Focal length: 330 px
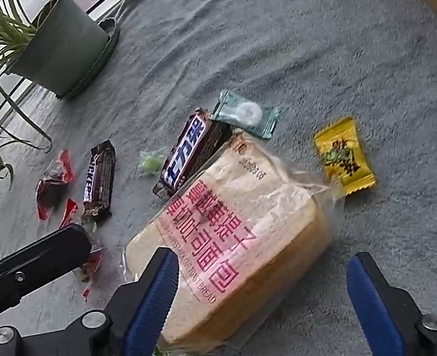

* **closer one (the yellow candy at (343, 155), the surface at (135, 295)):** the surface at (135, 295)
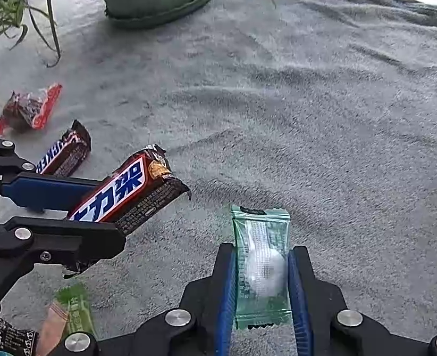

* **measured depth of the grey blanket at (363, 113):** 8.8 in
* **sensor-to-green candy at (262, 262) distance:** 4.7 in
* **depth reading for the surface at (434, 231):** 6.5 in
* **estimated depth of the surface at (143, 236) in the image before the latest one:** 7.5 in
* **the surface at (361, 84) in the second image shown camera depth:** 9.5 in
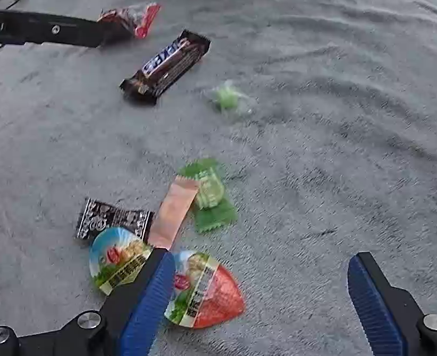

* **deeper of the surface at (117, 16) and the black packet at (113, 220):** the surface at (117, 16)
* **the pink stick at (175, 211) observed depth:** 7.9 in
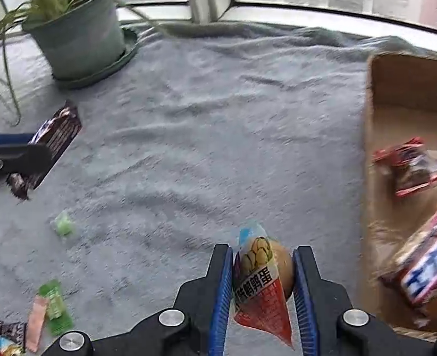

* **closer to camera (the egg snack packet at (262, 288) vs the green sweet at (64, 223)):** the egg snack packet
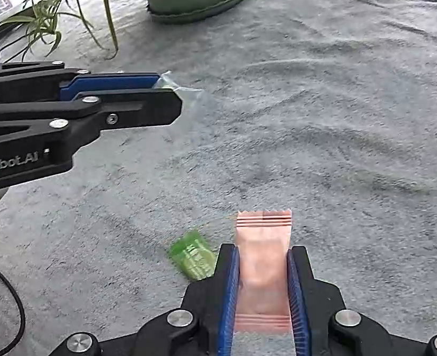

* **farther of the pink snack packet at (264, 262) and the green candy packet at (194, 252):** the green candy packet
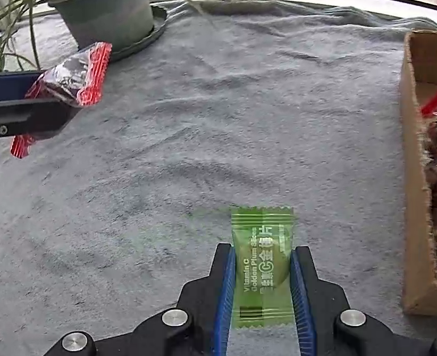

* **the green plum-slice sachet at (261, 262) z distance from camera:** 4.8 in
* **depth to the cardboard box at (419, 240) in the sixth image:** 6.4 in
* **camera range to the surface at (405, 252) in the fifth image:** 6.8 in
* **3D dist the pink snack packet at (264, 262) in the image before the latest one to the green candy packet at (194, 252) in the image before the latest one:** 3.9 in
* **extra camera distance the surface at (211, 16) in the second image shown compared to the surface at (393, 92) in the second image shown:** 4.0 in
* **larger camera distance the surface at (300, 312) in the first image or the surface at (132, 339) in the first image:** the surface at (300, 312) in the first image
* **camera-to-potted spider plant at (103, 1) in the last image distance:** 13.9 in
